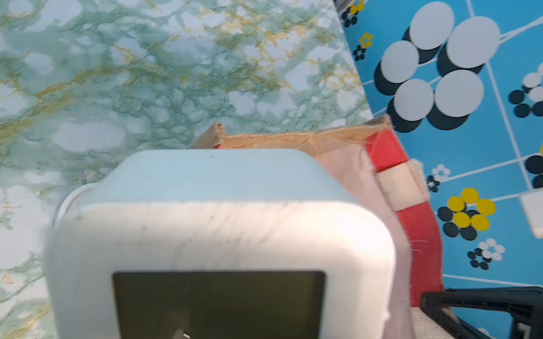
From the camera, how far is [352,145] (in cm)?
33.7

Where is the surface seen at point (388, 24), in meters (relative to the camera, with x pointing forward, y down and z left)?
(0.736, -0.281, -0.232)

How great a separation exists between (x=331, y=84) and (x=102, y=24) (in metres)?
0.436

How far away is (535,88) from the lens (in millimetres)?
575

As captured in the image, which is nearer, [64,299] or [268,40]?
[64,299]

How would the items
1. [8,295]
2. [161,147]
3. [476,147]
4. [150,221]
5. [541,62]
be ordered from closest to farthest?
[150,221] → [8,295] → [161,147] → [541,62] → [476,147]

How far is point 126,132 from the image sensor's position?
0.410 metres

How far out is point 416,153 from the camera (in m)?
0.725

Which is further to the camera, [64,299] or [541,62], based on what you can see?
[541,62]

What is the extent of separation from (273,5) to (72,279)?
675 mm

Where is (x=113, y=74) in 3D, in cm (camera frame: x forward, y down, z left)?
(42.1, -12.5, 22.0)

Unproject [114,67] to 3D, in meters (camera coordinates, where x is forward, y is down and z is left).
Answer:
(0.423, -0.134, 0.220)

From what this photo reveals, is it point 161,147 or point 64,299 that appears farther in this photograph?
point 161,147

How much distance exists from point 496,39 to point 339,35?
0.267 meters

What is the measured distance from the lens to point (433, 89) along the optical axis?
0.688 m

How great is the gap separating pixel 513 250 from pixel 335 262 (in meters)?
0.681

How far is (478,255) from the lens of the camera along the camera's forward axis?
2.163 feet

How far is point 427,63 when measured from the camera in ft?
2.263

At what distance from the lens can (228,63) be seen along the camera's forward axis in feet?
1.796

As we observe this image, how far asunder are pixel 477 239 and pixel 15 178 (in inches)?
28.96

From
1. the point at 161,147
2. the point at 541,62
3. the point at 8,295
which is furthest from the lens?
the point at 541,62

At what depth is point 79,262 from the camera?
5.4 cm

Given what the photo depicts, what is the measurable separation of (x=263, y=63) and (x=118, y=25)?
0.255 meters
